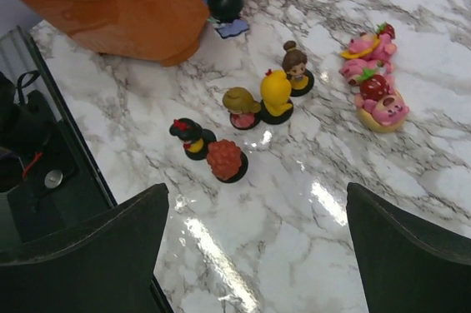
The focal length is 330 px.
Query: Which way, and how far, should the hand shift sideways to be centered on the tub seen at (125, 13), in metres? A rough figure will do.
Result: Left 0.17 metres
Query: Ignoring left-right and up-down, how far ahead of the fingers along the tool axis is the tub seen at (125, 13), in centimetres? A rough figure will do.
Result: 30 centimetres
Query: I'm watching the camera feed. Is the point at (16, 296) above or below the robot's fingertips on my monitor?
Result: Below
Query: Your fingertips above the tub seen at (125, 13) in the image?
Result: No
